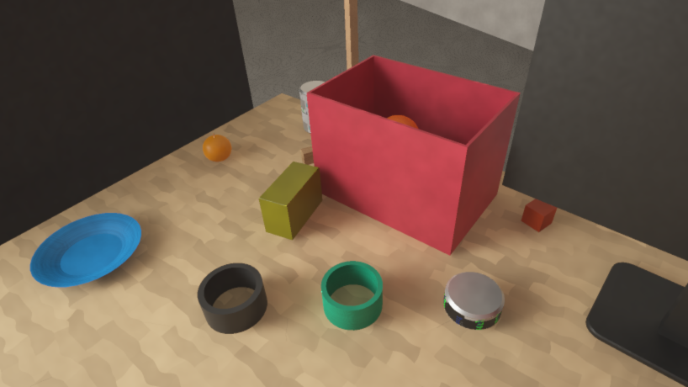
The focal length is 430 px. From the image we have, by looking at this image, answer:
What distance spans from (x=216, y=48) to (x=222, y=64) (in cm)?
4.9

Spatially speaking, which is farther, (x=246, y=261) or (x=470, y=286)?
(x=246, y=261)

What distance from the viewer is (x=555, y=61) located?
529 mm

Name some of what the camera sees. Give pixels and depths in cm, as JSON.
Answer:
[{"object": "cube", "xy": [538, 214], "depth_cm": 75.3}, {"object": "plate", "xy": [85, 250], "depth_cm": 78.1}, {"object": "can", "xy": [473, 300], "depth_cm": 62.2}, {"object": "block", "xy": [291, 200], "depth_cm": 74.0}]

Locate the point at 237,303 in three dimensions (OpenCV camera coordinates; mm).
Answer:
(-165, 171, 681)

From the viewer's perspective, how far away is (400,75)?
2.762 feet

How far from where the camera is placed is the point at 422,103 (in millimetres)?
845

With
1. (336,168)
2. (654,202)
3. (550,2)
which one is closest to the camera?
(550,2)

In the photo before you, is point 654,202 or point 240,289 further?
point 240,289

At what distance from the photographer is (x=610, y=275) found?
26.60 inches

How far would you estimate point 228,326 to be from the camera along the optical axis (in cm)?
62.7

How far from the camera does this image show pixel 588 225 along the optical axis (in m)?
0.78

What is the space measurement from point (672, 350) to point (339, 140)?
0.57 meters

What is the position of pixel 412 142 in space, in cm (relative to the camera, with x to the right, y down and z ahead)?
(10.4, -7.7, 65.4)

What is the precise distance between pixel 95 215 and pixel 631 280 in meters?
0.93

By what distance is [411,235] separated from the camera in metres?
0.77

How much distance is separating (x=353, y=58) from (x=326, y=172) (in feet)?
5.47

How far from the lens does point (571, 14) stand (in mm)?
490
